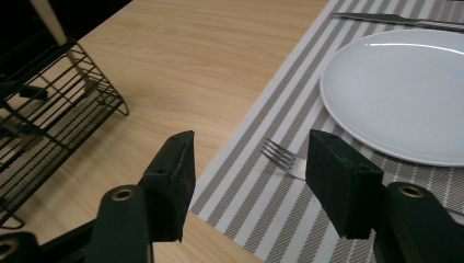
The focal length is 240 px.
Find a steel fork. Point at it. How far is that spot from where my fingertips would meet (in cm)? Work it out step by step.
Where the fingertips would meet: pixel (250, 145), depth: about 11.2 cm
Steel fork: pixel (287, 161), depth: about 25.5 cm
Forward = object depth - fingertip depth = 25.5 - 11.2 = 14.3 cm
Right of the fingertips: about 5.1 cm
Down from the fingertips: about 2.6 cm
Distance = sqrt(forward^2 + right^2 + down^2) = sqrt(14.3^2 + 5.1^2 + 2.6^2) = 15.4 cm
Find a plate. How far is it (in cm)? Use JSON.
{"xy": [392, 79], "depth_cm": 28.7}
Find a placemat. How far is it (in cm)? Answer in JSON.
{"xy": [259, 205], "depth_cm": 23.6}
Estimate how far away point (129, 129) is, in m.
0.34
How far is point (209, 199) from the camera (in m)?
0.25
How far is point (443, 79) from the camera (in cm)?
27.2
